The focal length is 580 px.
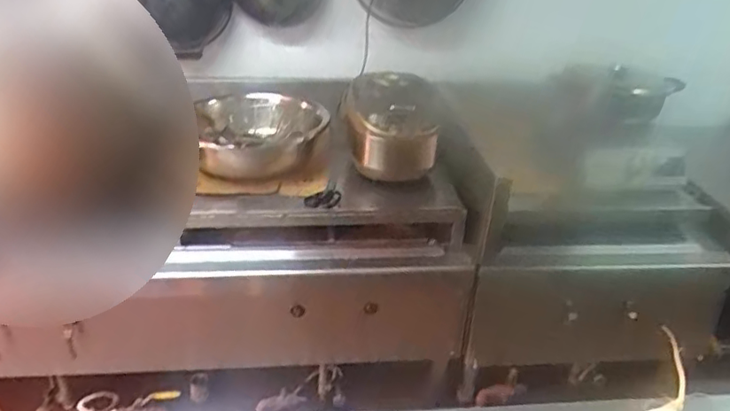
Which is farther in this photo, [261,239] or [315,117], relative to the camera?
[315,117]

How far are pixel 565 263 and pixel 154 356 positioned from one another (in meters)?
1.194

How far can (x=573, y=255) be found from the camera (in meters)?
1.598

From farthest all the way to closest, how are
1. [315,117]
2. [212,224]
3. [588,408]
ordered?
[315,117]
[212,224]
[588,408]

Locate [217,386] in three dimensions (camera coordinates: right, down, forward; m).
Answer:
(-0.421, 0.517, 1.665)

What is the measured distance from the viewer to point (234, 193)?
1576 millimetres

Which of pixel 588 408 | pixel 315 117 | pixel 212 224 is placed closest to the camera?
pixel 588 408

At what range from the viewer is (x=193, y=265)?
148.0 centimetres

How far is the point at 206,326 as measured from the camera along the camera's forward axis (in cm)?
165.4

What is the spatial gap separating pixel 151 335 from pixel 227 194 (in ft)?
1.564

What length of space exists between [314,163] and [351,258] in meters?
0.289

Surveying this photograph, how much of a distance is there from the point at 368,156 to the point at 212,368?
0.755m

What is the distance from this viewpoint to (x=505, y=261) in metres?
1.604

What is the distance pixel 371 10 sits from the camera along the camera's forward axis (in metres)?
1.873

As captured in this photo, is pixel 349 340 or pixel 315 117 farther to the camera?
pixel 315 117

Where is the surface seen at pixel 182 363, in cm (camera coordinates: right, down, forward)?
(-52.3, 45.2, 166.8)

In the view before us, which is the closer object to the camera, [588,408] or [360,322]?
[588,408]

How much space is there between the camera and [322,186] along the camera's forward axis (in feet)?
5.128

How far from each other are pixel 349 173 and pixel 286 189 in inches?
8.81

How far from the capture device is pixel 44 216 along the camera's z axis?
1533mm

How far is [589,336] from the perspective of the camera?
166.6 cm

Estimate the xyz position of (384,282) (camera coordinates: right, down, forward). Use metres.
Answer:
(0.051, 0.197, 1.497)

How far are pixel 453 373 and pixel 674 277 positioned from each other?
26.77 inches
